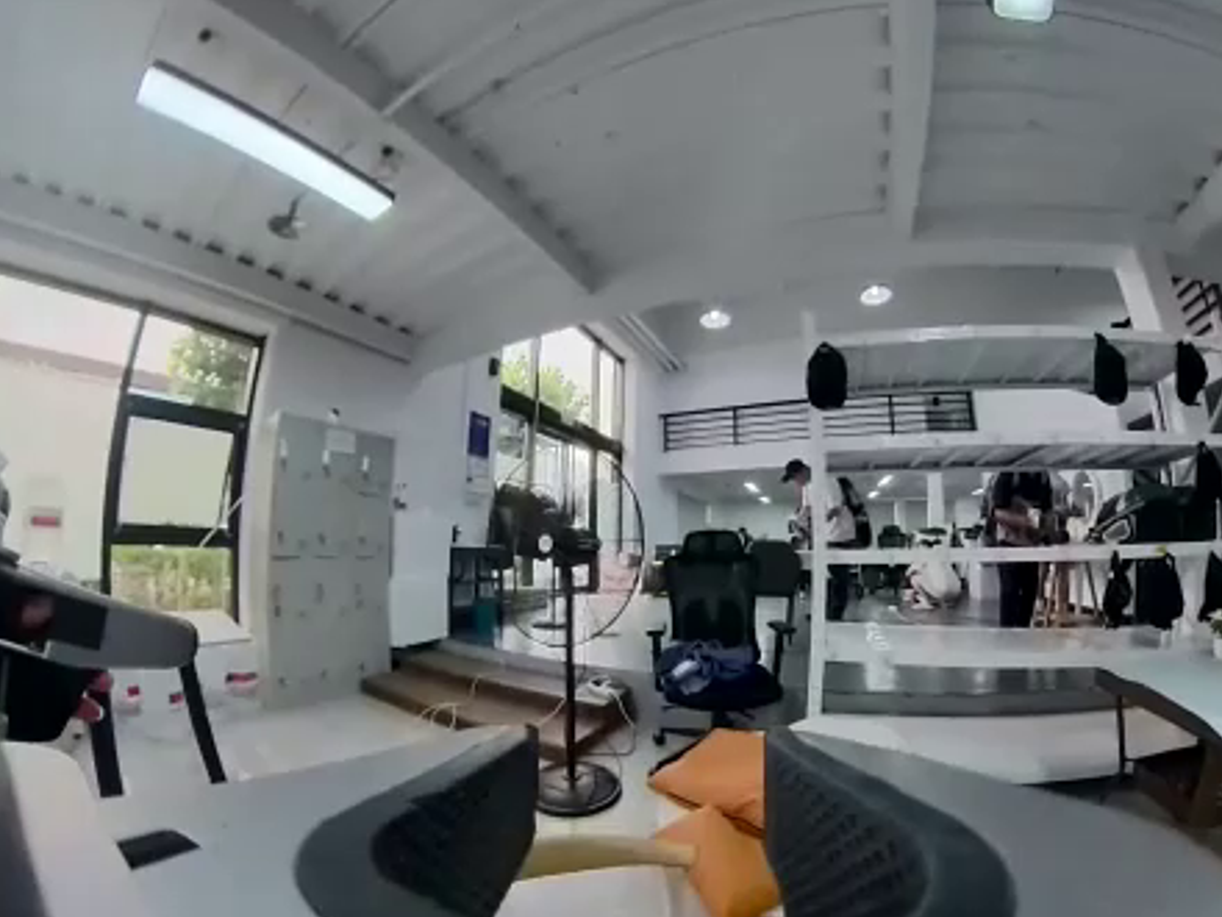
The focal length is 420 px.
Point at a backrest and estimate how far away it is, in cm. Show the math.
Position in the image: (709, 587)
Edge pixels: (670, 598), (754, 598)
Size in the image = 754 − 670 = 84 px
Real size ≈ 45.4 cm
Distance from the camera = focal length × real size ÷ size in the image = 420 × 45.4 ÷ 84 = 227.0 cm
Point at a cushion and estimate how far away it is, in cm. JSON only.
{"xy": [734, 885], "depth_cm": 77.8}
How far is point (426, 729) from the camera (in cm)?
217.5
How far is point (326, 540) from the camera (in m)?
2.497
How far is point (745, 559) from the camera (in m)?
2.294
